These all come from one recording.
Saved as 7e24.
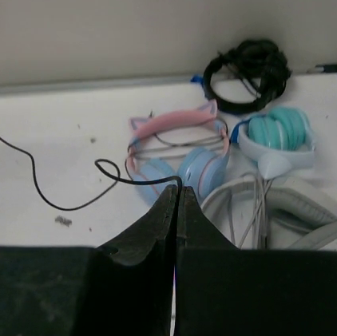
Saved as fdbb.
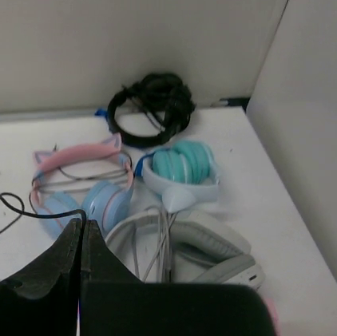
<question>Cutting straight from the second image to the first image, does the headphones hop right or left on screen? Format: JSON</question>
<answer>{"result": "right"}</answer>
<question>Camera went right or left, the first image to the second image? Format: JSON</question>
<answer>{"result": "right"}</answer>
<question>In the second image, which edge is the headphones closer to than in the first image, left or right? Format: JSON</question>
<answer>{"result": "left"}</answer>
